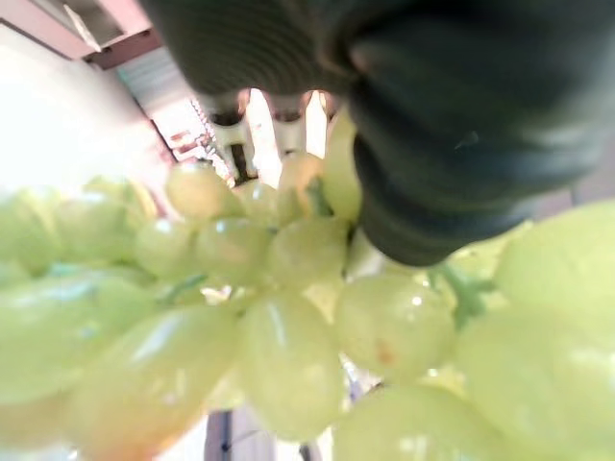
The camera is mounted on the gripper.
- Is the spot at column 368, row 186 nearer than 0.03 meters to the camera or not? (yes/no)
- No
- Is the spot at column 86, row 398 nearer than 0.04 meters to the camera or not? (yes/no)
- No
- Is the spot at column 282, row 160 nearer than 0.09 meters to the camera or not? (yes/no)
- No
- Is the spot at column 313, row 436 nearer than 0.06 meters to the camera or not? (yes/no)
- No
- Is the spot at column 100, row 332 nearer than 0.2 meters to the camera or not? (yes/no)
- Yes
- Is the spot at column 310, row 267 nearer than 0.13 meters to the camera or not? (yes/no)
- Yes
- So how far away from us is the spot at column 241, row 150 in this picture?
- 0.122 meters
